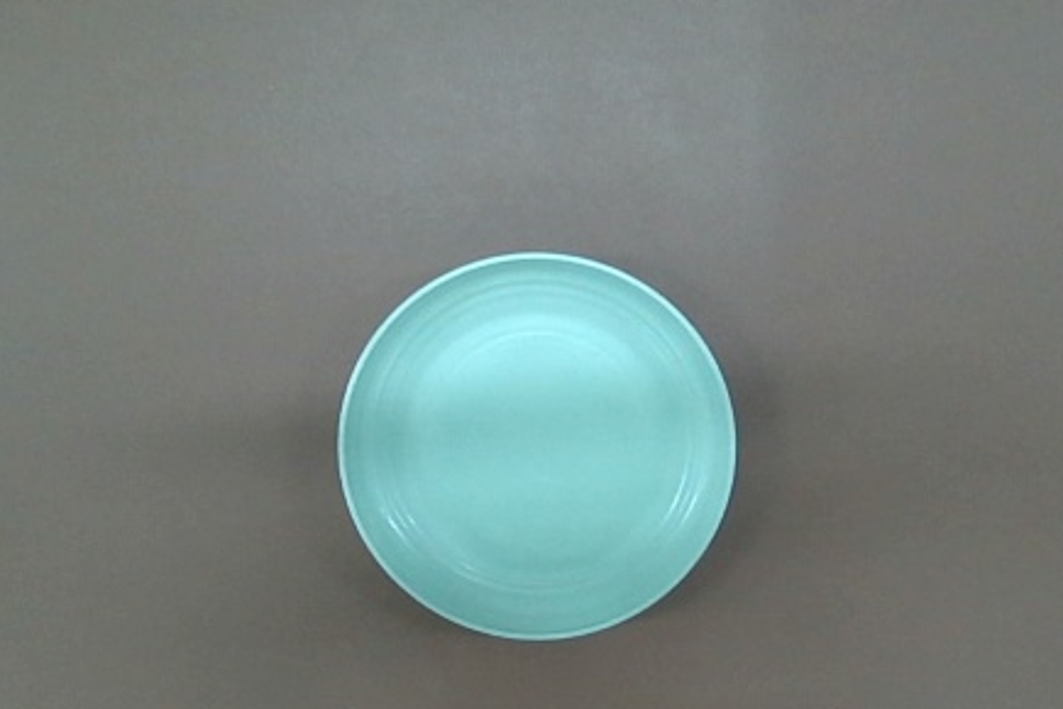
- Can you estimate how wide the green plate actually is?
1: 56.3 cm 2: 33.2 cm 3: 19.6 cm 4: 95.3 cm
- 3
- please estimate depth for the green plate
1: 95.9 cm 2: 49.2 cm
- 2
